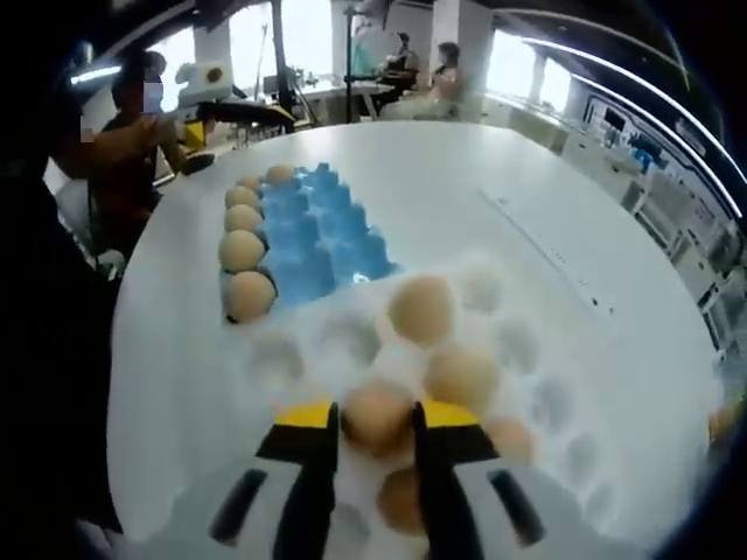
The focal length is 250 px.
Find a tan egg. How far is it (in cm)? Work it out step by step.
Position in the image: (421, 308)
Opposite edges: (420, 277), (420, 345)
Size in pixels = 345 − 277 = 68 px
Actual size ≈ 4.3 cm
Distance = focal length × actual size / size in pixels = 250 × 4.3 / 68 = 15.8 cm
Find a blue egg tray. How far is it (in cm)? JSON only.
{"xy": [315, 232], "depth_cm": 21.4}
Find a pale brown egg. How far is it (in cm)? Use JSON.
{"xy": [462, 373], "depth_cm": 12.2}
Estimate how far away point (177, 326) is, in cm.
17.7
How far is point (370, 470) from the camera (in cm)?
10.0
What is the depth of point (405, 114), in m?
1.71
